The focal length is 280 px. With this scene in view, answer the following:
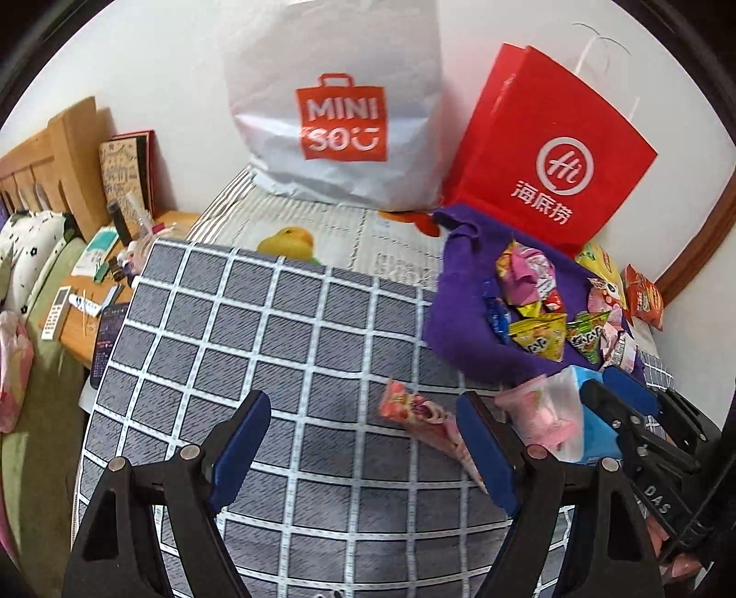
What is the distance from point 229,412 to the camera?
0.568 ft

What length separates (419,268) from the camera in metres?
0.294

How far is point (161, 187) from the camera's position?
0.466m

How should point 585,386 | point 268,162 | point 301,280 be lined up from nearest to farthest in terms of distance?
point 585,386, point 301,280, point 268,162

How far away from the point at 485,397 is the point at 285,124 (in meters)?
0.329

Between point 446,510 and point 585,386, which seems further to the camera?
point 446,510

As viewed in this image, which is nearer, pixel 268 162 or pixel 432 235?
pixel 268 162

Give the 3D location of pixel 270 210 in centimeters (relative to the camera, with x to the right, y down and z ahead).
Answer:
(-10.6, -12.4, 29.3)

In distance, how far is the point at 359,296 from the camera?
0.241 metres

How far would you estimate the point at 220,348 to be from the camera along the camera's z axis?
194 millimetres

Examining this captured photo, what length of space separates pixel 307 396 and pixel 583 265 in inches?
18.31

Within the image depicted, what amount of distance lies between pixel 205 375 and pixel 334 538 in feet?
0.474

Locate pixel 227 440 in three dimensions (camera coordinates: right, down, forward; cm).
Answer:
(-4.2, 3.7, 7.5)

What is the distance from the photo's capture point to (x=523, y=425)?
7.65 inches

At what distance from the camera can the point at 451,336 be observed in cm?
21.8

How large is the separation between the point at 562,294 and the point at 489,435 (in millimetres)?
362

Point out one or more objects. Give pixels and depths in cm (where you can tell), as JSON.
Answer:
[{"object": "wooden bedside shelf clutter", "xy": [92, 276]}, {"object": "soft white Miniso bag", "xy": [341, 115], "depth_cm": 22.6}, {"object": "white grid", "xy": [258, 331], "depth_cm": 20.8}]

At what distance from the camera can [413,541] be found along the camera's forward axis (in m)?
0.149
